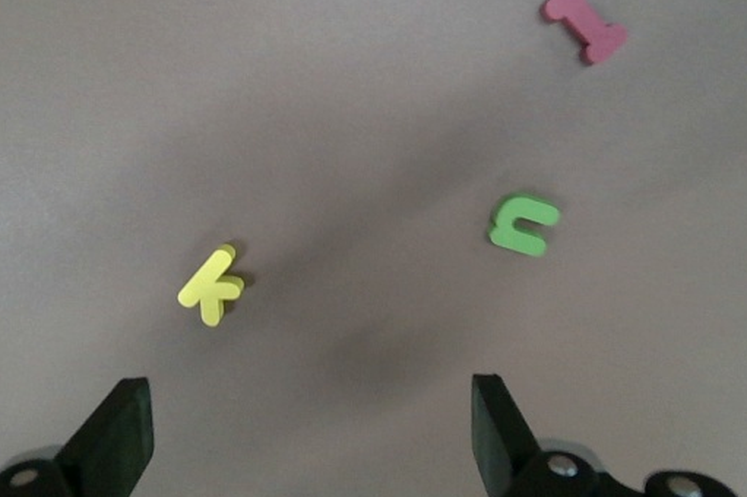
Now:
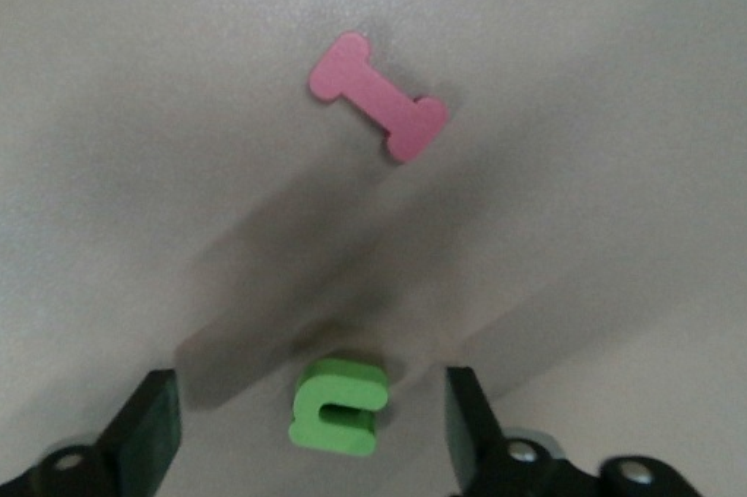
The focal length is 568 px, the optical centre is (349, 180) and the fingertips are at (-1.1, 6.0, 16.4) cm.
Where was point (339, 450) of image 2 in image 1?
[522, 251]
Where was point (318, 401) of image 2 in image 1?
[513, 215]
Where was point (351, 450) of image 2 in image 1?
[529, 252]
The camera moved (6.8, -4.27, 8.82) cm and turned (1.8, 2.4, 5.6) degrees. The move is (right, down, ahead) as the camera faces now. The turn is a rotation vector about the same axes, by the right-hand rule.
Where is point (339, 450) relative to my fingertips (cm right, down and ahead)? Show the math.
In image 1: (522, 251)
Lens distortion: small
With the camera's turn undone = (522, 251) rotated by (-1.8, -2.4, -5.6) degrees = (504, 252)
Parallax in y = 252 − 450 = -198 px
Pixels from centre = 252 − 180 = 72 px
Depth = (focal length × move down − pixels from centre × move ahead) / parallax = (568 × (-4.27) − 72 × 8.82) / (-198) = (-2425.36 − 635.04) / (-198) = -3060.4 / (-198) = 15.5 cm
Right of the camera = (x − centre x) × depth / focal length = (339 − 349) × 15.5 / 568 = -0.3 cm
Down from the camera = (y − centre y) × depth / focal length = (450 − 180) × 15.5 / 568 = 7.4 cm
From the fingertips = (right, down, depth) − fingertips = (-0.3, 7.4, 15.5) − (-1.1, 6.0, 16.4) = (0.8, 1.4, -0.9) cm
Between the fingers? maybe
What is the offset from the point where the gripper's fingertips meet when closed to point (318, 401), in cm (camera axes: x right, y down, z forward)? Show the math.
In image 1: (513, 215)
Lens distortion: small
With the camera's turn undone = (513, 215) rotated by (-1.8, -2.4, -5.6) degrees = (491, 218)
Parallax in y = 218 − 401 = -183 px
Pixels from centre = 218 − 180 = 38 px
Depth = (focal length × move down − pixels from centre × move ahead) / parallax = (568 × (-4.27) − 38 × 8.82) / (-183) = (-2425.36 − 335.16) / (-183) = -2760.52 / (-183) = 15.1 cm
Right of the camera = (x − centre x) × depth / focal length = (318 − 349) × 15.1 / 568 = -0.8 cm
Down from the camera = (y − centre y) × depth / focal length = (401 − 180) × 15.1 / 568 = 5.9 cm
From the fingertips = (right, down, depth) − fingertips = (-0.8, 5.9, 15.1) − (-1.1, 6.0, 16.4) = (0.3, -0.1, -1.3) cm
Between the fingers? yes
